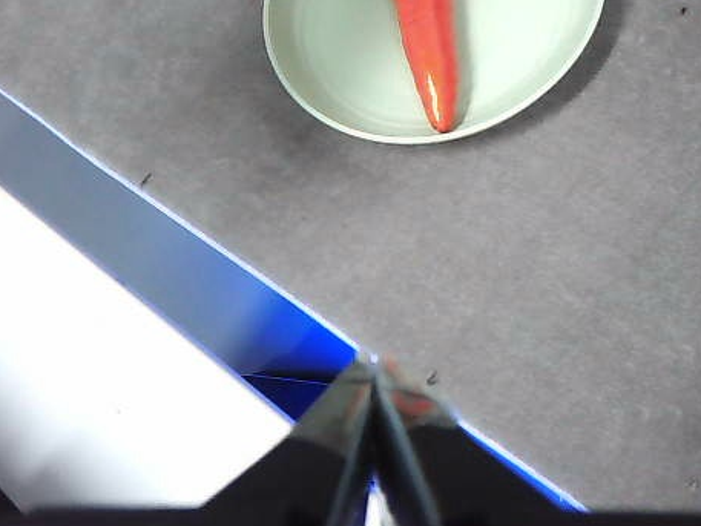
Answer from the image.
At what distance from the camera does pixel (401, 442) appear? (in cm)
The camera is separated from pixel (401, 442) by 9.7 cm.

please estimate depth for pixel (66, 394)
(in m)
Looking through the camera, pixel (66, 394) is about 0.398 m away.

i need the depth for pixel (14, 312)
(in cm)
Along the camera's viewing axis, pixel (14, 312) is 42.3 cm out.

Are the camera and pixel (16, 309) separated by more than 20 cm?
Yes.

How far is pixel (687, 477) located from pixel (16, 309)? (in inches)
distance from pixel (687, 477) to pixel (16, 309) is roughly 14.8 in

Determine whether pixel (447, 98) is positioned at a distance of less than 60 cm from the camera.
Yes.

